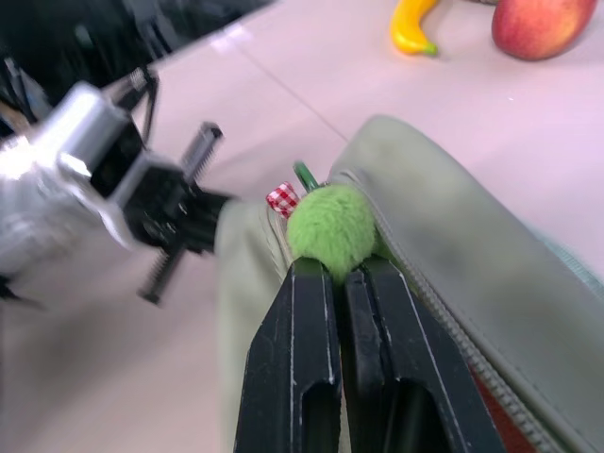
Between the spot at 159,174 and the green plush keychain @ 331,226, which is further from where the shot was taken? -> the spot at 159,174
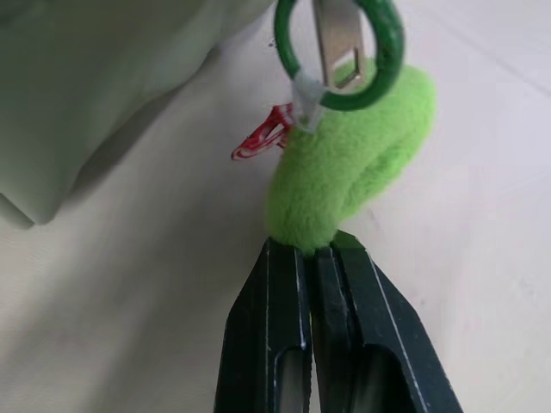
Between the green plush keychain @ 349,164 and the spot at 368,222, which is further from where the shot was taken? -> the spot at 368,222
